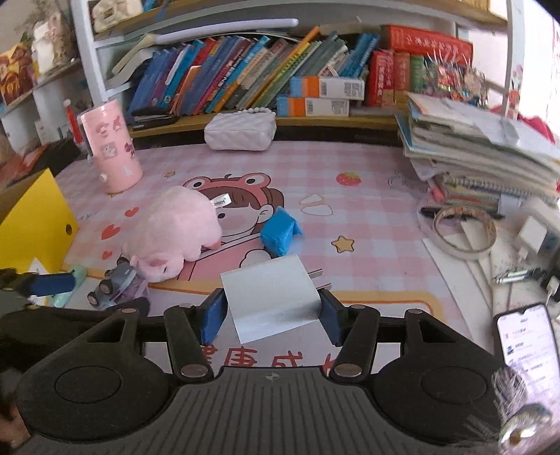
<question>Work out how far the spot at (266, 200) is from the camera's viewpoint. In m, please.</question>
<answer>0.348 metres</answer>
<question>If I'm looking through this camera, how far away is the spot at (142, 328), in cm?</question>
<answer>8.0 centimetres</answer>
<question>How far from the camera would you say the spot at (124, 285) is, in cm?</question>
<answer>20.0 centimetres</answer>
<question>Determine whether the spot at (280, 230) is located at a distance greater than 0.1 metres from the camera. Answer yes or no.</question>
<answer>Yes</answer>
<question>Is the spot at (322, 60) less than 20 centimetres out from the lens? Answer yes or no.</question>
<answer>No</answer>
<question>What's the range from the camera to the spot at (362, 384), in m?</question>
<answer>0.053 metres</answer>
